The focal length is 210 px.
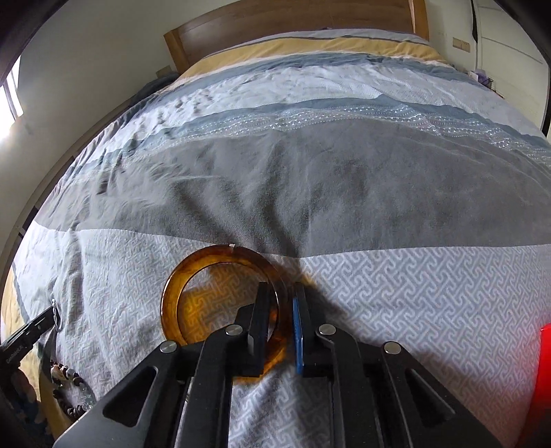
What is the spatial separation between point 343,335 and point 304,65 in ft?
2.195

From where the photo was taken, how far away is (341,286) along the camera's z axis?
9.6 cm

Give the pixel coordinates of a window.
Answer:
(12, 92)

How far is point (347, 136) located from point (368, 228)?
107 mm

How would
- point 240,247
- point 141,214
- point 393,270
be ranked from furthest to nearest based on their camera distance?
point 141,214
point 240,247
point 393,270

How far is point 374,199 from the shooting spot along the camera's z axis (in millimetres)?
123

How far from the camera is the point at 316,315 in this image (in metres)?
0.086

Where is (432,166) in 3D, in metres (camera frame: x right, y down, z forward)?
(0.119, -0.053, 0.129)

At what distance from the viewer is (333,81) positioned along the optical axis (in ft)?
1.042

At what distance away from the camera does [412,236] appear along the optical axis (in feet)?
0.331

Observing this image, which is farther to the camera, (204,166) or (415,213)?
(204,166)

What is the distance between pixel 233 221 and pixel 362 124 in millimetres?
162

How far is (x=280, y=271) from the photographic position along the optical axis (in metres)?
0.109

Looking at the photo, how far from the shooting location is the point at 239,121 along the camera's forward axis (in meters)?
0.255

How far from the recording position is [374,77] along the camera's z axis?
0.314 metres

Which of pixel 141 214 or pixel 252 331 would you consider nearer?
pixel 252 331

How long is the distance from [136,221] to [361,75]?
0.474 meters

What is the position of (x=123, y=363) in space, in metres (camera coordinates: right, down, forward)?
(-0.104, 0.084, 0.092)
